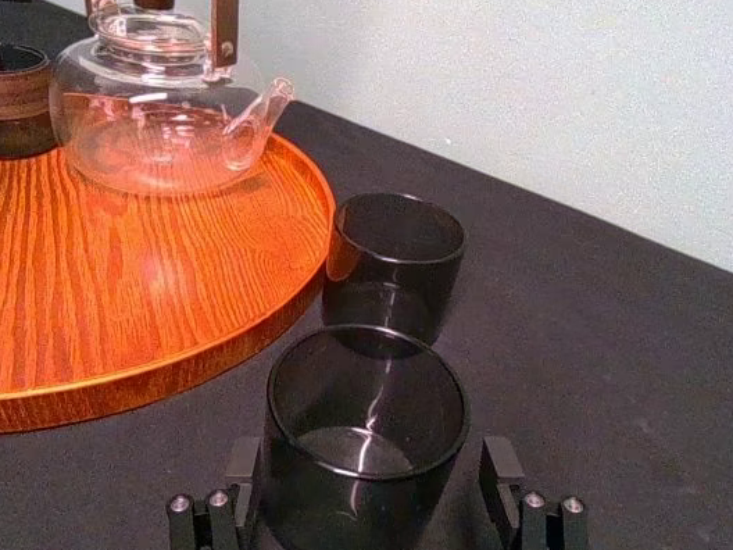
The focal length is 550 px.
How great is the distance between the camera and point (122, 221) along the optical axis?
32.7 centimetres

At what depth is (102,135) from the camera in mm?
325

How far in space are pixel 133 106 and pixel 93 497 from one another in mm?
223

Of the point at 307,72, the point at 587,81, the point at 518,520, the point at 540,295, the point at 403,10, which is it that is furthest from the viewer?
the point at 307,72

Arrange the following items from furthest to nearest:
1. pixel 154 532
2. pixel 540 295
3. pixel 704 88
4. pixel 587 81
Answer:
1. pixel 587 81
2. pixel 704 88
3. pixel 540 295
4. pixel 154 532

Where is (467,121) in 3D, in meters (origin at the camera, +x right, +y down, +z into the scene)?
(0.087, -0.133, 0.479)

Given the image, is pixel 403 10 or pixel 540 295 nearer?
pixel 540 295

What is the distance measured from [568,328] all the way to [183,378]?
210 millimetres

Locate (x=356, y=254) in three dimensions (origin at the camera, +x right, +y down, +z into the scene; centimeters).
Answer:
(-0.5, -0.9, 24.2)

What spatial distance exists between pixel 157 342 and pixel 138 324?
0.016m

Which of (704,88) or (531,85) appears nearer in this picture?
(704,88)

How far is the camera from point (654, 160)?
41.0 centimetres

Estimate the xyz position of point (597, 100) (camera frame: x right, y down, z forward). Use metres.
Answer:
(0.173, -0.130, 0.415)

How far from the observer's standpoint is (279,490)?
17.5cm

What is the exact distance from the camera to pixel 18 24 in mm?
648

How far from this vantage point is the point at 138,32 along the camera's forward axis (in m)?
0.323

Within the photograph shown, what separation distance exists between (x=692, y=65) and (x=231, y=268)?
333 mm

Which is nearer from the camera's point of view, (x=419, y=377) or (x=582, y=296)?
(x=419, y=377)

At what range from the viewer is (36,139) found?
372 mm

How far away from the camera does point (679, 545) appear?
0.209 meters

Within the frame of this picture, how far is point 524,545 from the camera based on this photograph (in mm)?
145

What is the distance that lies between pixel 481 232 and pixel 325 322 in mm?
157

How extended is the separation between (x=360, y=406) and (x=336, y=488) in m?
0.071
